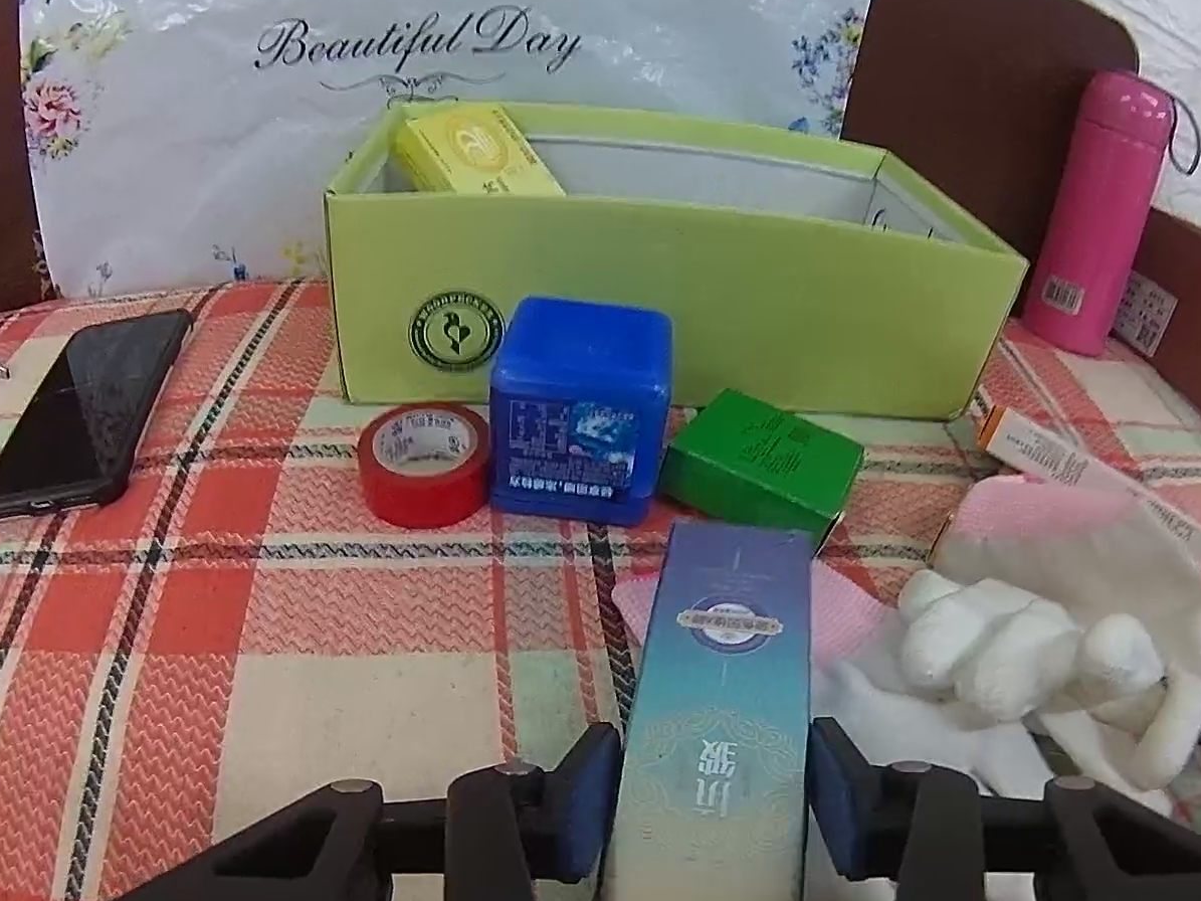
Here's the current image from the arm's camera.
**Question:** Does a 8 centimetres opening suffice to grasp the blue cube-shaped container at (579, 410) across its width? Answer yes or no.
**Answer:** yes

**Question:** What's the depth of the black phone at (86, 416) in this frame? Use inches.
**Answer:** Depth: 8.8 inches.

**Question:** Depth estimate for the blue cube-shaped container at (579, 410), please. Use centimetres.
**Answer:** Roughly 21.5 centimetres from the viewpoint.

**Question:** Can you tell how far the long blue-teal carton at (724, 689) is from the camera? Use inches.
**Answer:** About 5.6 inches.

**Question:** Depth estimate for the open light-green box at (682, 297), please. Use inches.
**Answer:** 10.5 inches from the camera.

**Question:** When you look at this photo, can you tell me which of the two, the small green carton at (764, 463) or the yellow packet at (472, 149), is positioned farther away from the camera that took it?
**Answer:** That's the yellow packet.

